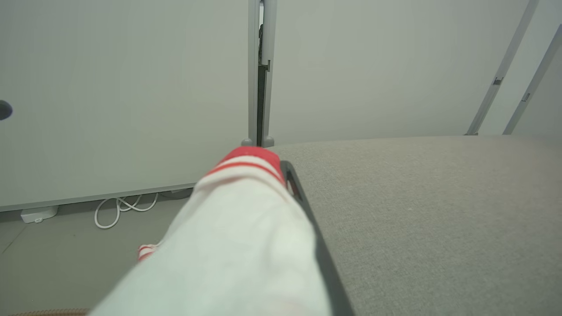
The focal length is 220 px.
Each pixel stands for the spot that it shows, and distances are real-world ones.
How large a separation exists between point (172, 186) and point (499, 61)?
1475 millimetres

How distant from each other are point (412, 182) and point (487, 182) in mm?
147

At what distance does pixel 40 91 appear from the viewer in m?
0.512

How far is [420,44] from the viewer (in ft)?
2.475

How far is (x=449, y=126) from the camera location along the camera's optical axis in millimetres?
1029

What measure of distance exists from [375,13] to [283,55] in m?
0.319

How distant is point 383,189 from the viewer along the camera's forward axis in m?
0.336

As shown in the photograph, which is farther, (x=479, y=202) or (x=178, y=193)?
(x=178, y=193)

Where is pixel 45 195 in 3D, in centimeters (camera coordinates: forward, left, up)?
(63.9, 73.7, -12.4)

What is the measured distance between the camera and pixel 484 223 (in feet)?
0.910

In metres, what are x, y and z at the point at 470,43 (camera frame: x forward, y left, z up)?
(0.808, -0.762, 0.447)

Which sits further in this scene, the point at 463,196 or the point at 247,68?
the point at 247,68

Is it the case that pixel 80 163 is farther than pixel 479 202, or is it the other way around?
pixel 80 163

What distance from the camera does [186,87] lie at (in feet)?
2.024

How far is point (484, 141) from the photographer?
529mm

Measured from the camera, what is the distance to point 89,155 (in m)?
0.624

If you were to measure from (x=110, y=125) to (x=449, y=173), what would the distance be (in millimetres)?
833
